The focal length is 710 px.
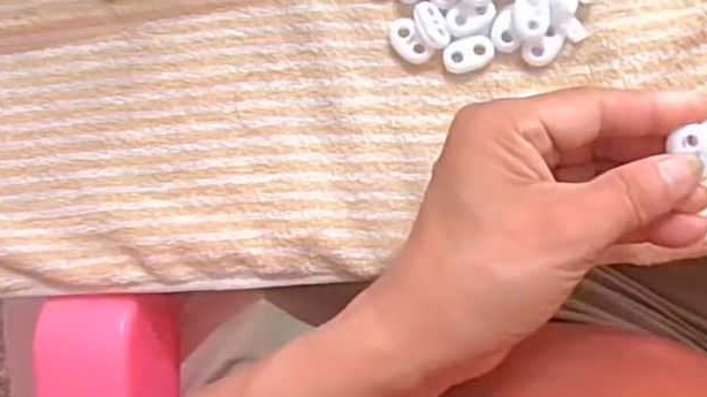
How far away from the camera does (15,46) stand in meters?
0.348

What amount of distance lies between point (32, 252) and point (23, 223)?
1.6 centimetres

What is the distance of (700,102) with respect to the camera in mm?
260

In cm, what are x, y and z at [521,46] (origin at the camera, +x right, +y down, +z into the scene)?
(7.4, -6.7, 31.1)

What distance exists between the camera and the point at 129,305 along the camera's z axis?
1.132ft

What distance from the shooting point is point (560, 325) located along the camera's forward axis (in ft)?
1.091

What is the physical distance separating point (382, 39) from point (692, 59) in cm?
13.5

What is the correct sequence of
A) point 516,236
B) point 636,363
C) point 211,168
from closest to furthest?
point 516,236 → point 636,363 → point 211,168

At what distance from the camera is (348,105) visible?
1.062ft

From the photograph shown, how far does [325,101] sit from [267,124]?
0.029 meters

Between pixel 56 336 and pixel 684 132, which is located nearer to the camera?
pixel 684 132

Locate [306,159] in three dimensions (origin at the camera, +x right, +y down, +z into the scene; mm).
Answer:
(-22, -18, 327)

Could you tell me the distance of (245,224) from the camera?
0.328m

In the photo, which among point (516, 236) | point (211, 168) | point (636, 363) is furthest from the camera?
point (211, 168)

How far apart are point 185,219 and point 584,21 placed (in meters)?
0.203

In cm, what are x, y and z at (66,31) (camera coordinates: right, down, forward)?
(-14.4, -8.3, 34.4)

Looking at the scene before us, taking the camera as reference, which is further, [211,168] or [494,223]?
[211,168]

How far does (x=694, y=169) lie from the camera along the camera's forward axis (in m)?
0.261

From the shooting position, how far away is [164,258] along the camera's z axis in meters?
0.333

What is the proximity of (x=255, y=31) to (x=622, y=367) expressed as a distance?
21.6 centimetres

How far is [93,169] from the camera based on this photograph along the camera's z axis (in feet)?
1.117

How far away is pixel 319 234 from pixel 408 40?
0.316 ft

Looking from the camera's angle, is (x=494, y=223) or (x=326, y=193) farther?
(x=326, y=193)
